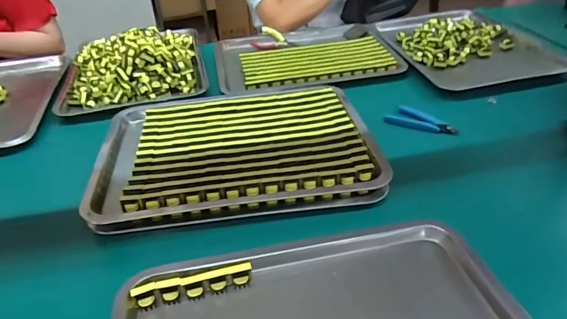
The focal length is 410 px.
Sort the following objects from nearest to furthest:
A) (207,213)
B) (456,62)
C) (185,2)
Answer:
(207,213), (456,62), (185,2)

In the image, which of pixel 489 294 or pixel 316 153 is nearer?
pixel 489 294

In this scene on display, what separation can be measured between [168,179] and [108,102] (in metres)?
0.34

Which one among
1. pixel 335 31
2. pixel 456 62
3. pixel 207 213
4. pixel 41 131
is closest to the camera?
pixel 207 213

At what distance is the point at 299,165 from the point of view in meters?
0.53

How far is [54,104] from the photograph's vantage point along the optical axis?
79.1 centimetres

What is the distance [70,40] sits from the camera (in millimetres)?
2488

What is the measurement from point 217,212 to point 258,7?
2.639ft

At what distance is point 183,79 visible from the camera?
2.722 ft

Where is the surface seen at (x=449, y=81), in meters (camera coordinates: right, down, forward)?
(0.324, -0.151, 0.791)

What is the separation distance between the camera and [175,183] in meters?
0.52

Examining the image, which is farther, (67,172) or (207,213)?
(67,172)

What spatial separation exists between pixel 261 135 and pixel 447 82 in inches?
16.18

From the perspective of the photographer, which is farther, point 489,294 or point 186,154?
point 186,154

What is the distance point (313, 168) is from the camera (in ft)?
1.74

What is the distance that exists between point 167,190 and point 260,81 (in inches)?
15.65

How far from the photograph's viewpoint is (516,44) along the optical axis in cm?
90.1

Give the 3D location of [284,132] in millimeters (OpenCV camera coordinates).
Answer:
(1, -40, 610)

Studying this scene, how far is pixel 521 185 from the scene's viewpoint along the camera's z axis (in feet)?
2.36

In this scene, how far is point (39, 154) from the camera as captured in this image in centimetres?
76.4

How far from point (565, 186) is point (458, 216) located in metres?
0.18

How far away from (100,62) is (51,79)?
137 millimetres

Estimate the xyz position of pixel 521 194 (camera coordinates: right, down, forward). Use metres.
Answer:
(0.427, 0.063, 0.729)
